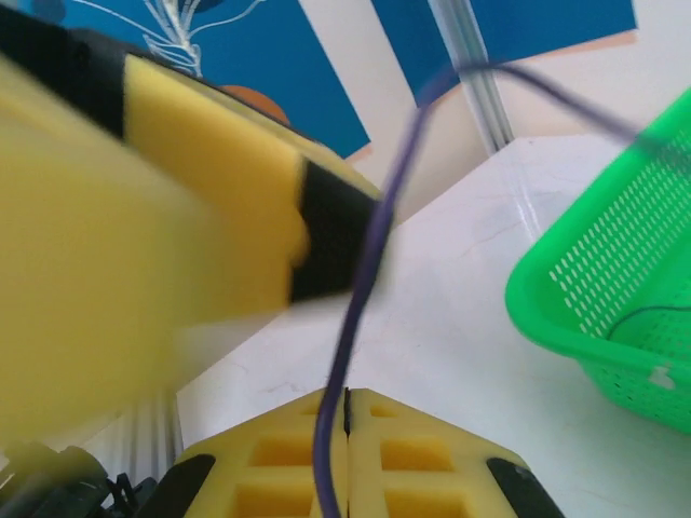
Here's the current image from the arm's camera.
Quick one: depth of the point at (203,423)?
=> 0.503m.
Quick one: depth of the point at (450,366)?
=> 0.385m.
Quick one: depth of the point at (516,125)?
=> 0.753m.
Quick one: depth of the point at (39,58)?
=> 0.086m.
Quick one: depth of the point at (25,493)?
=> 0.294m.
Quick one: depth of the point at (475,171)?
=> 0.725m.
